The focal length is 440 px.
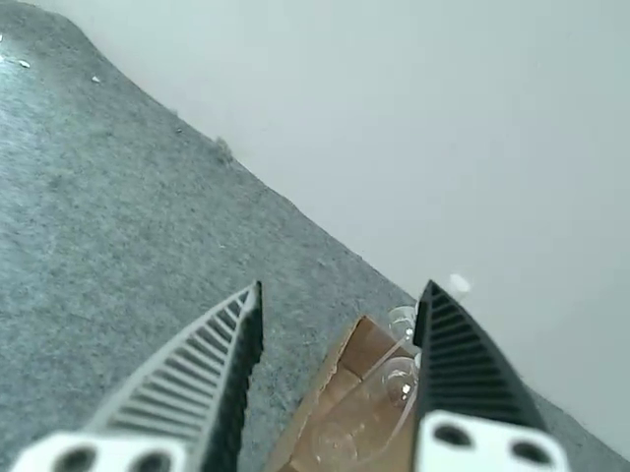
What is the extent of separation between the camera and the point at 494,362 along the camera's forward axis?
0.092m

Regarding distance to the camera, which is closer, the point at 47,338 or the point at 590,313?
the point at 47,338

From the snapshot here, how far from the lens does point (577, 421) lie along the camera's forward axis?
575 mm

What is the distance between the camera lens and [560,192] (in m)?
0.472

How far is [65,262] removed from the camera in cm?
32.3

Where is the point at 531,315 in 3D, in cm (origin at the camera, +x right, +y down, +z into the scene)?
(26.4, 9.3, 54.3)

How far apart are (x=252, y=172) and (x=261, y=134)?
5.2cm

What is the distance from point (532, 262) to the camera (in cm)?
51.7

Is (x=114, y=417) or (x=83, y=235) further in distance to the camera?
(x=83, y=235)

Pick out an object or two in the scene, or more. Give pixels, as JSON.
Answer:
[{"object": "box", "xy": [340, 379]}]

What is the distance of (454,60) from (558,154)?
0.144m

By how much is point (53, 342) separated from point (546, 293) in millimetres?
501

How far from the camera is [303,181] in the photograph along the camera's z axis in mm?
578

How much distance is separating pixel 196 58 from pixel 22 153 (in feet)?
0.864

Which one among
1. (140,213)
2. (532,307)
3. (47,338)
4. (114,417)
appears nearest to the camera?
(114,417)

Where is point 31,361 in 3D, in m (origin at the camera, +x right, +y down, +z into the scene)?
(-0.169, 0.073, 0.267)

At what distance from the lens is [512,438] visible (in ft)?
0.248

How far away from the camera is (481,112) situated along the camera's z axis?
469 mm
